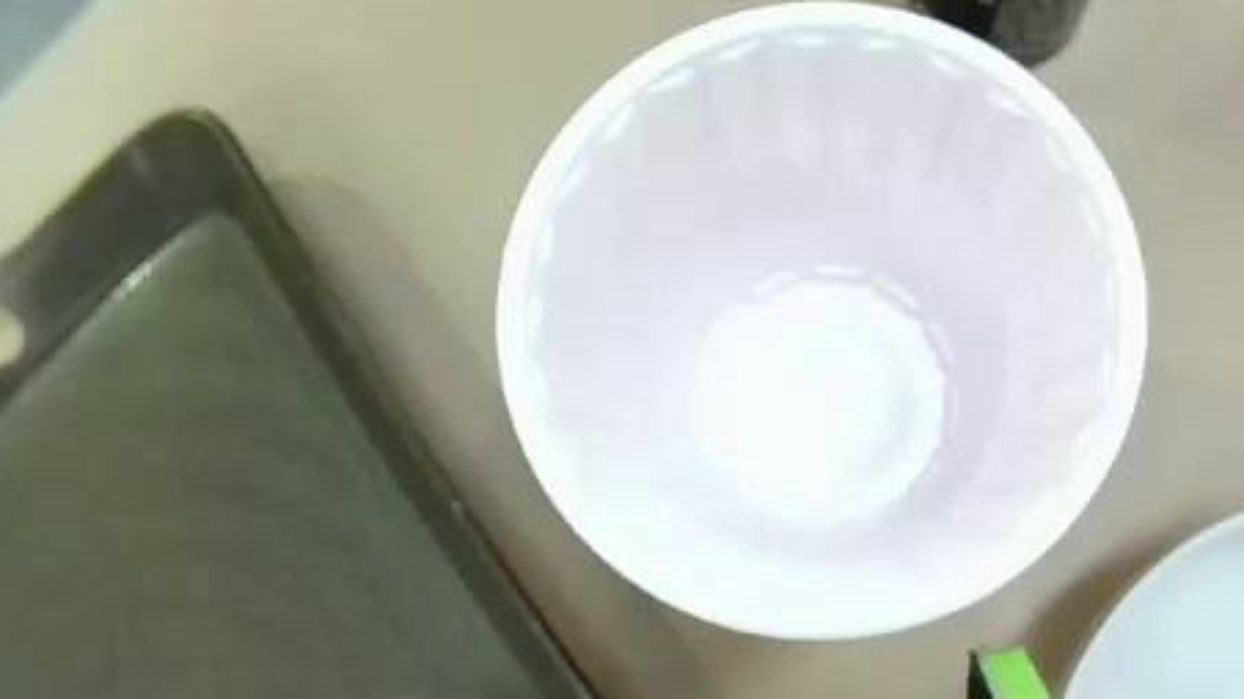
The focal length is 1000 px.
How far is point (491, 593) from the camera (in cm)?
24.1
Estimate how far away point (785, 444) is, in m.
0.234
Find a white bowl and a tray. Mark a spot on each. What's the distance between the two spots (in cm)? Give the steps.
White bowl: at (824, 287), depth ~ 23.6 cm
Tray: at (83, 648), depth ~ 25.8 cm
Offset in the image plane ~ 23.8 cm
Depth offset = 25.8 - 23.6 = 2.2 cm
Distance = sqrt(offset in the image plane**2 + depth offset**2) = sqrt(23.8**2 + 2.2**2) = 23.9 cm
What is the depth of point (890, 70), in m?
0.157
